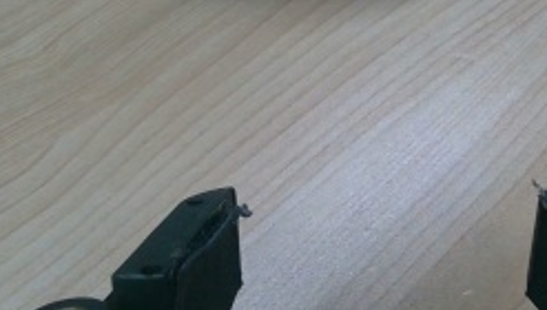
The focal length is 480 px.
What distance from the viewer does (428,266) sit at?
122 millimetres

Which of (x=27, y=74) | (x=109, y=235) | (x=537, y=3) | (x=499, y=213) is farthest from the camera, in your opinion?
(x=27, y=74)

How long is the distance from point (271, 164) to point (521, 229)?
0.08m

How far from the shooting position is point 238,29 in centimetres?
19.2

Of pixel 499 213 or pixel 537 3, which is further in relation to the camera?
pixel 537 3

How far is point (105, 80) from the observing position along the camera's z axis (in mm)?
189

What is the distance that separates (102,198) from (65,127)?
36mm

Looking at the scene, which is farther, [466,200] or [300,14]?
[300,14]

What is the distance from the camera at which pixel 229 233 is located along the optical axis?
9.3 centimetres

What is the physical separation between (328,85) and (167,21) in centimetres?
7.6

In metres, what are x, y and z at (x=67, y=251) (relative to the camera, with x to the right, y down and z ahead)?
(-0.060, 0.029, 0.148)

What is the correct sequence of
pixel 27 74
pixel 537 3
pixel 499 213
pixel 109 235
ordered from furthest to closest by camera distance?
1. pixel 27 74
2. pixel 537 3
3. pixel 109 235
4. pixel 499 213

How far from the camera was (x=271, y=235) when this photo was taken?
0.450 ft

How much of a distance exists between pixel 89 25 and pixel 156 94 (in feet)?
0.18

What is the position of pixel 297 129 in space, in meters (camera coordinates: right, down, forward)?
(0.008, -0.008, 0.158)

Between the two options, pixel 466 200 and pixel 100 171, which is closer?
pixel 466 200

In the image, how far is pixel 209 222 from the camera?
8.8cm

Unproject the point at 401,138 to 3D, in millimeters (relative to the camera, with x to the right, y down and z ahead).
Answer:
(40, -5, 147)

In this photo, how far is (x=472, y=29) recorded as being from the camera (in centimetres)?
16.9

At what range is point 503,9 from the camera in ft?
0.56

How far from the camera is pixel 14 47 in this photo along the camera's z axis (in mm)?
210

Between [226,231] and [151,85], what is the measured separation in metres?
0.10
